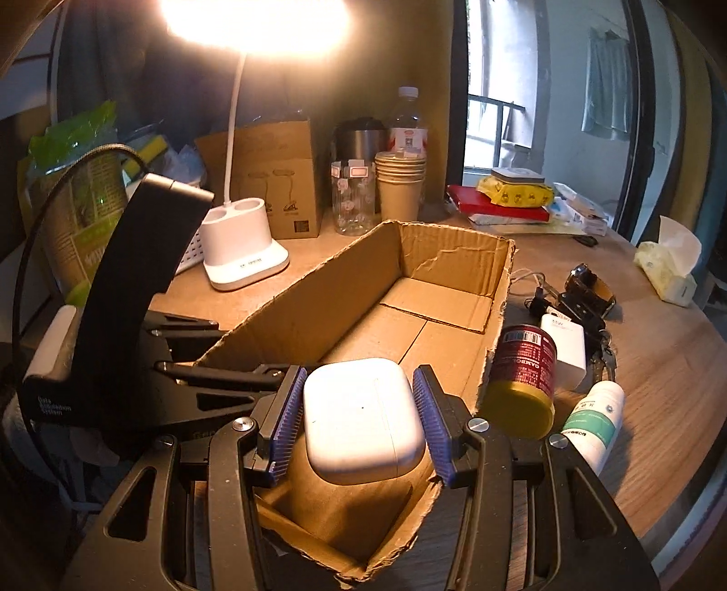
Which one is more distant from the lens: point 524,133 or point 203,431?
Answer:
I think point 524,133.
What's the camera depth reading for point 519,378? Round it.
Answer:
Roughly 5 in from the viewpoint.
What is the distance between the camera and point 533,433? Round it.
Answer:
About 5 in.
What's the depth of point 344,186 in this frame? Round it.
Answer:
I'd say 14 in.
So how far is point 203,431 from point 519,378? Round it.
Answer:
About 6 in.
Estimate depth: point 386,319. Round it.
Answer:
It's roughly 10 in from the lens.
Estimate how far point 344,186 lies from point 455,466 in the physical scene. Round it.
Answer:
Best guess: 14 in.
